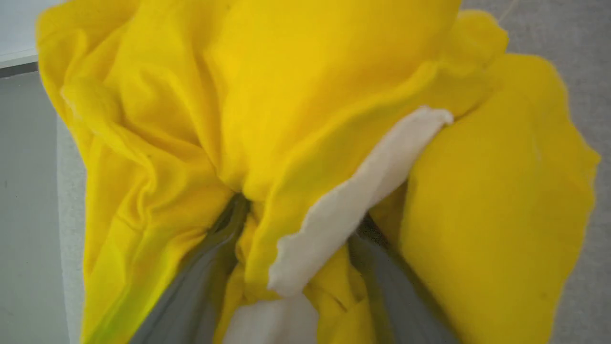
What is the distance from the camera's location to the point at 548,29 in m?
0.11

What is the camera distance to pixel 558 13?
0.11 metres

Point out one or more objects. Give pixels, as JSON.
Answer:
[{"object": "garment", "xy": [296, 95]}]

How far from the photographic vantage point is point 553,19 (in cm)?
10.7
